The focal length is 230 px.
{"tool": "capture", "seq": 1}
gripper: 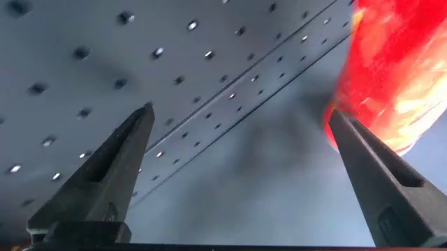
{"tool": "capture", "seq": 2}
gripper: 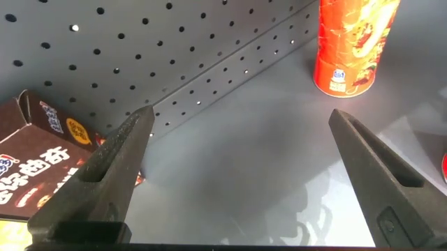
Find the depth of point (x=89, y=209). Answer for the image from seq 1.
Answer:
7 cm
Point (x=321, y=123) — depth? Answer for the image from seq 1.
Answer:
20 cm
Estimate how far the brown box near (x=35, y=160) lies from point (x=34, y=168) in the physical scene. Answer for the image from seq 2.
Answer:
1 cm
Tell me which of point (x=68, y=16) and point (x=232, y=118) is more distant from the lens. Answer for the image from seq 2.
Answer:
Point (x=232, y=118)
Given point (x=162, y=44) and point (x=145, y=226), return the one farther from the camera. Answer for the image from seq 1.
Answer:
Point (x=145, y=226)
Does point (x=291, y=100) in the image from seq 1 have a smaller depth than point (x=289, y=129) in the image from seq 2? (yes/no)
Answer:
Yes
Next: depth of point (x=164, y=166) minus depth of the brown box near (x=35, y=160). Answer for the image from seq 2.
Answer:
11 cm
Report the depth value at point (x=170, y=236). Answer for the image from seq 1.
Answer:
20 cm
